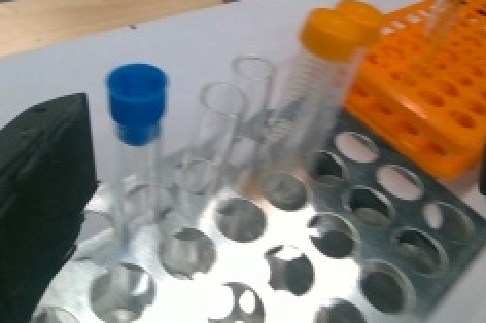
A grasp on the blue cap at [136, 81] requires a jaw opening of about thirteen millimetres.
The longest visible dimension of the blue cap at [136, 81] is twenty-two millimetres.
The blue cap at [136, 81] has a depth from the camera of one hundred twenty-two millimetres.
